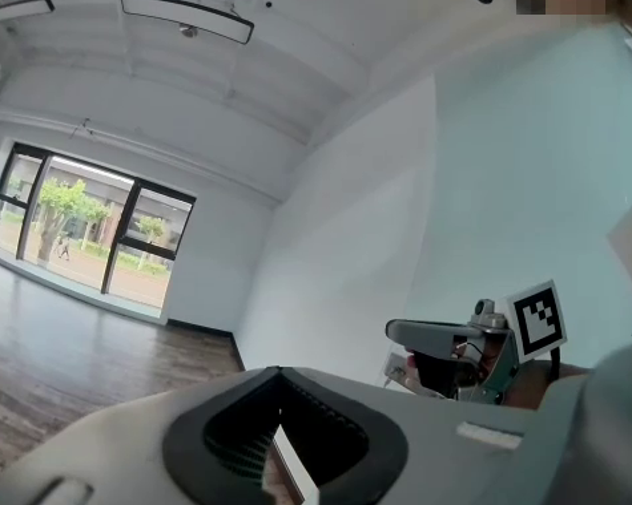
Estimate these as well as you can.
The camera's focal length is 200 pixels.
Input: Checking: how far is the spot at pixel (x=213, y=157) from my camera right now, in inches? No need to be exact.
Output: Maybe 87in.
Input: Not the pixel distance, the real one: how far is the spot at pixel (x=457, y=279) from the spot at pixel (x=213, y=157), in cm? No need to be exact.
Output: Best guess: 268cm.
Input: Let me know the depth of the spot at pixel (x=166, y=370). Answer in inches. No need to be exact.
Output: Estimated at 50in.
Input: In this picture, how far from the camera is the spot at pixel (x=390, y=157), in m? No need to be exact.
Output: It's roughly 1.09m from the lens.
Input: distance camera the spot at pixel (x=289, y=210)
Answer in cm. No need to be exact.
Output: It's 223cm away.
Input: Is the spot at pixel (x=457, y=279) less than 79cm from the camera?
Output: Yes.
